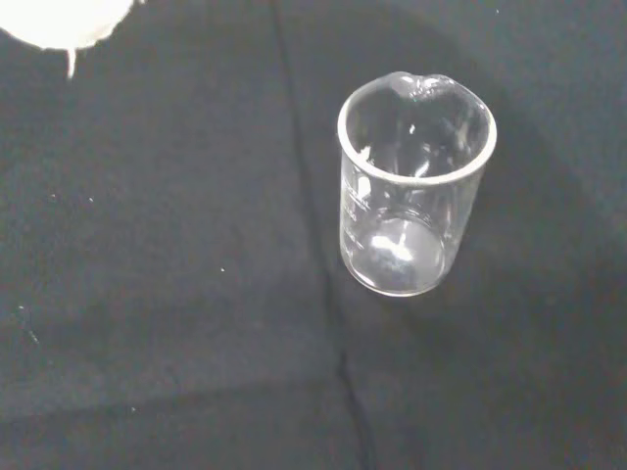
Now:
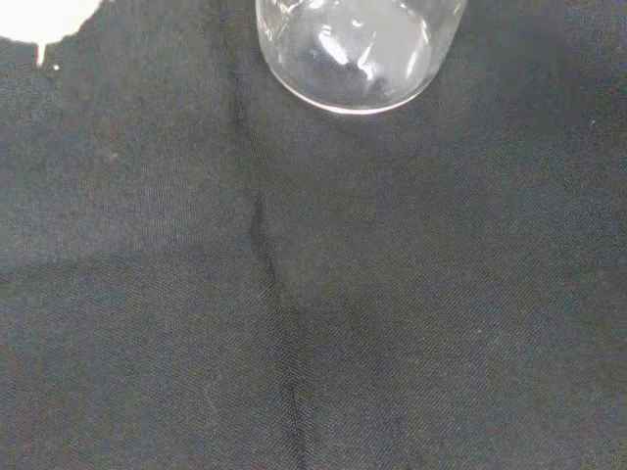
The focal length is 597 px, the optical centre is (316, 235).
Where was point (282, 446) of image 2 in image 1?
out of view
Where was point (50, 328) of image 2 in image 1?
[226, 429]
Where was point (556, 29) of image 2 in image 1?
[527, 240]
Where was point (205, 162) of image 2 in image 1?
[311, 327]
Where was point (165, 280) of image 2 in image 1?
[290, 401]
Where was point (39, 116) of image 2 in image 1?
[216, 301]
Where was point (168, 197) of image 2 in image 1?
[290, 349]
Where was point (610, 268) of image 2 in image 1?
[565, 396]
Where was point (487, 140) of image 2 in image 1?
[483, 312]
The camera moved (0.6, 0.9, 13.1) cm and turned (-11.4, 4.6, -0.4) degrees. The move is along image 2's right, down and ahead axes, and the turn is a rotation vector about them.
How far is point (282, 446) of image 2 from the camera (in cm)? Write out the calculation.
In image 1: out of view, so can't triangulate
Depth ≈ 16.3 cm
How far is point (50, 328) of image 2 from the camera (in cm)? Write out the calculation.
In image 1: (226, 429)
Lens distortion: small
Corrected for the turn = (226, 429) rotated by (11.4, -4.6, 0.4) degrees = (180, 305)
Parallax in x = 180 - 50 = 130 px
Pixels from centre = 180 - 316 = -136 px
Depth = (focal length × move right - pixels from centre × move ahead) / parallax = (597 × 0.6 - (-136) × 13.1) / 130 = (358.2 - (-1781.6)) / 130 = 2139.8 / 130 = 16.5 cm
